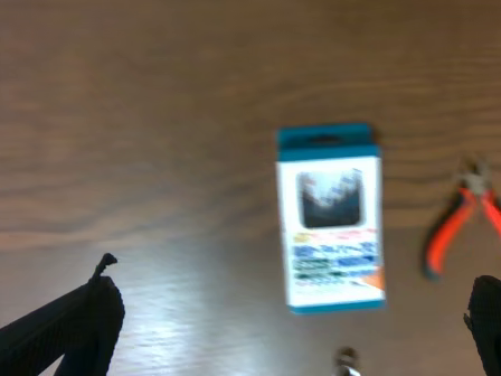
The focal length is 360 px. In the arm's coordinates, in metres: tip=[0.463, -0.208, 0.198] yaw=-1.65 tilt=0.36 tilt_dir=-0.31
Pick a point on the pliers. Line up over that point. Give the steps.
Pliers: pixel (475, 190)
Going straight down, the gripper lands at: (272, 195)
Error right in the image: about 0.169 m
Error up in the image: about 0.004 m
Image right, in the arm's axes = (cos(yaw), sin(yaw)) = (cos(-1.65), sin(-1.65)) = (-0.079, -0.997)
Image up, in the arm's axes = (-sin(yaw), cos(yaw)) = (0.997, -0.079)
Move = error right * image right + error up * image up = 0.169 * (-0.079, -0.997) + 0.004 * (0.997, -0.079) = (-0.009, -0.169) m
New position = tip + move = (0.463, -0.208) + (-0.009, -0.169) = (0.454, -0.377) m
Distance to move = sqrt((-0.009)^2 + (-0.169)^2) = 0.169 m
Lined up before moving (within 0.02 m)? 0.169 >= 0.02, so no
